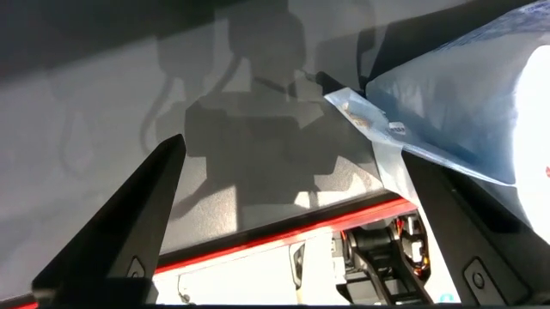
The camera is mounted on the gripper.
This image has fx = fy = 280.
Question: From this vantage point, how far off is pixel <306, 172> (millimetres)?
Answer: About 183 millimetres.

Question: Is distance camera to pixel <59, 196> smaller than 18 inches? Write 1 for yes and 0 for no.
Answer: 1

